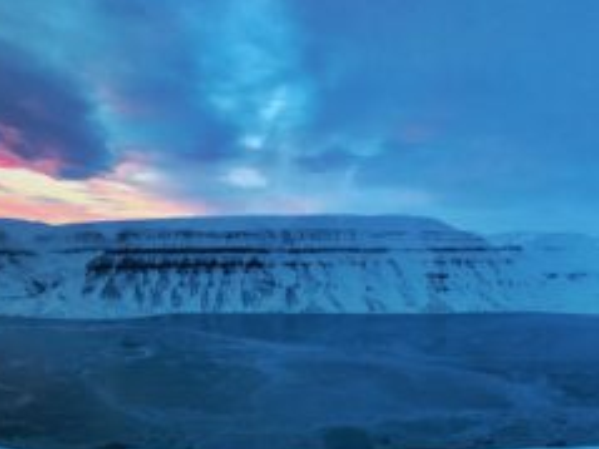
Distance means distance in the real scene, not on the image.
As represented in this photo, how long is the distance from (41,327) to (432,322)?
100ft

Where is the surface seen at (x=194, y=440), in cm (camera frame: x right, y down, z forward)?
(-224, 470, 2133)

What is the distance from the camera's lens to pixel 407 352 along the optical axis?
1904 inches

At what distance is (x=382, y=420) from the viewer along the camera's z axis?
26001mm

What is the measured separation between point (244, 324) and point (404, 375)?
29.9 meters

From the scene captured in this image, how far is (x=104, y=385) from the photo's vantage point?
30.9 metres

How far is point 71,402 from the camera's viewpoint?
26.5 meters

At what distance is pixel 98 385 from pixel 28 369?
474 centimetres

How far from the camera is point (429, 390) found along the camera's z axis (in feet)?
110

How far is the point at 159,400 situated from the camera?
1103 inches

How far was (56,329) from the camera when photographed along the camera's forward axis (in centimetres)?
5506

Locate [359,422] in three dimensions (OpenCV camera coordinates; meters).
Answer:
(1.36, 4.91, 25.39)

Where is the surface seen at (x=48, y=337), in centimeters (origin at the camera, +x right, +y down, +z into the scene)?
(-1271, 590, 4933)

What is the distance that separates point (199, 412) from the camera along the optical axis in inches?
1018

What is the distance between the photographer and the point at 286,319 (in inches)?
2945

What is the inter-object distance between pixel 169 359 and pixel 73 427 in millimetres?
18161
